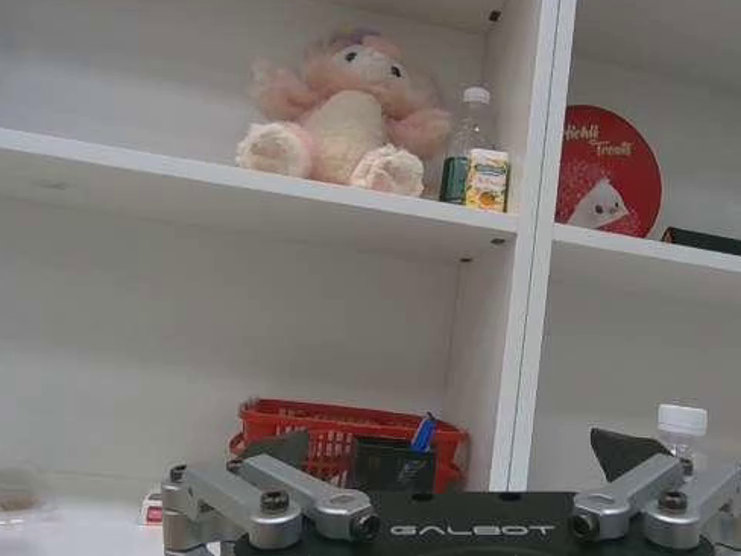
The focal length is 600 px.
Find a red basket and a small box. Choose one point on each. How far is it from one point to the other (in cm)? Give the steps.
Red basket: pixel (333, 427), depth ≈ 60.1 cm
Small box: pixel (485, 192), depth ≈ 64.4 cm
Offset across the image ≈ 29.2 cm
Depth offset = 64.4 - 60.1 = 4.3 cm
Straight-line distance = sqrt(offset across the image^2 + depth offset^2) = sqrt(29.2^2 + 4.3^2) = 29.5 cm
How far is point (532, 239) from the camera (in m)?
0.604
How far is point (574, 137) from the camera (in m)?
0.801
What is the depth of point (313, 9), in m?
0.822
